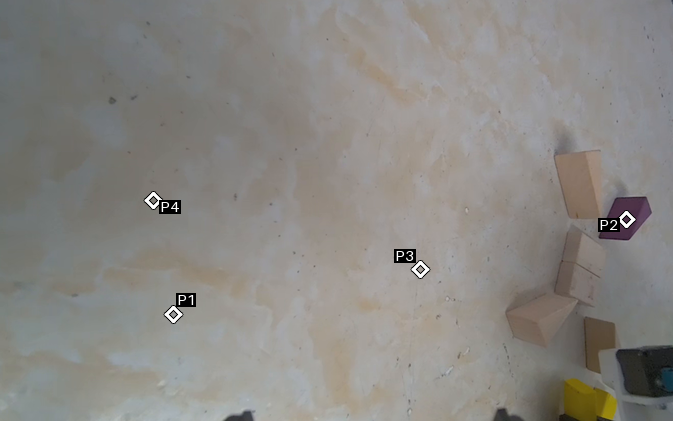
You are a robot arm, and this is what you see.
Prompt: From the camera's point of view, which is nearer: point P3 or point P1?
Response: point P1

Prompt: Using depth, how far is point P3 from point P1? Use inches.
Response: 6.0

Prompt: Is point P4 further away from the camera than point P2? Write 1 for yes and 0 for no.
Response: 0

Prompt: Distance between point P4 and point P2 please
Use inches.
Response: 17.3

